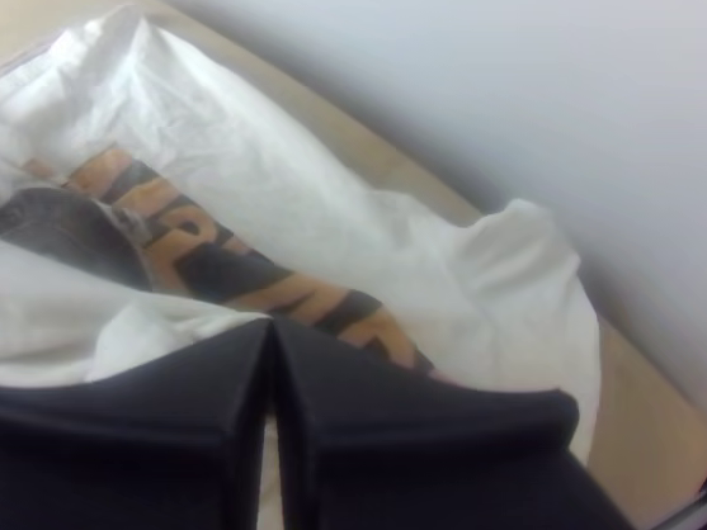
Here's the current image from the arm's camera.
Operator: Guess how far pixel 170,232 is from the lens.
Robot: About 9.5 inches.
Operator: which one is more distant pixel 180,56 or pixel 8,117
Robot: Pixel 180,56.
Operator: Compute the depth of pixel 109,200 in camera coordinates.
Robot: About 10.2 inches.
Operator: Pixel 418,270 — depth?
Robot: About 12.0 inches.
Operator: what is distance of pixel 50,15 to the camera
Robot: About 13.7 inches.
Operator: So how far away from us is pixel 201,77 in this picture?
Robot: About 13.5 inches.
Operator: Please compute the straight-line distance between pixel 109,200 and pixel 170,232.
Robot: About 2.4 inches.
